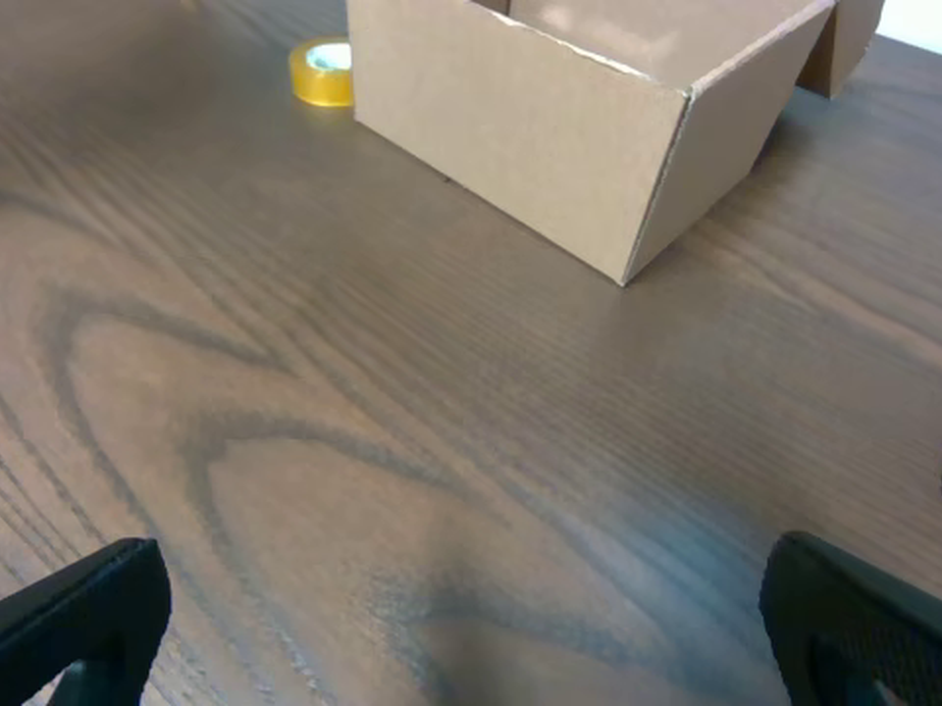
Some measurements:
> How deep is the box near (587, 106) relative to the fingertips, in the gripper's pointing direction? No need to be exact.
~8 in
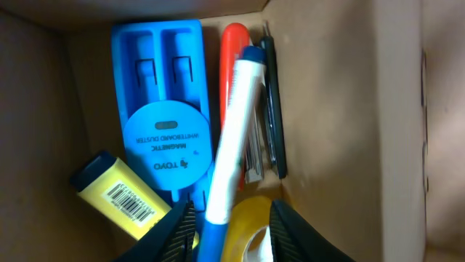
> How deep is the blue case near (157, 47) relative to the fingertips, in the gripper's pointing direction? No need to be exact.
~3 in
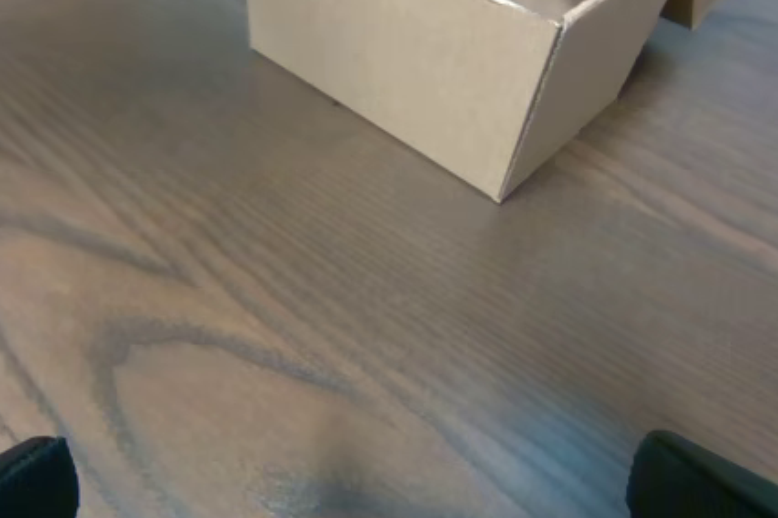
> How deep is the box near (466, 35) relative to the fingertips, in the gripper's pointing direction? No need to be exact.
~8 in
